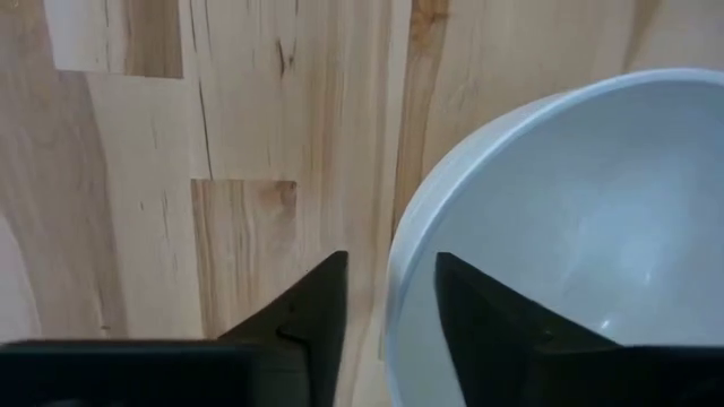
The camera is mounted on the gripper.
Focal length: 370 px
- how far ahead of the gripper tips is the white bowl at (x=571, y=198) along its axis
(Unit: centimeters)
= 5.0
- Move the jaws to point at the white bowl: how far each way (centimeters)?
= right: 7.7, up: 0.6
